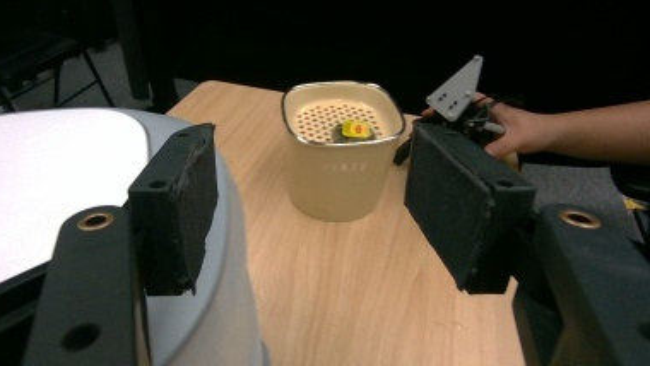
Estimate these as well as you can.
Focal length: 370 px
Operator: Need the cream container's length. Round it.
Robot: Roughly 0.19 metres
Operator: Does the cream container have a width larger than 0.2 metres?
Robot: Nope
Operator: nearer the camera? the cream container or the lid
Robot: The lid
Operator: how far between the cream container at (339, 168) and the lid at (12, 187)
Round it.
Robot: Roughly 0.31 metres
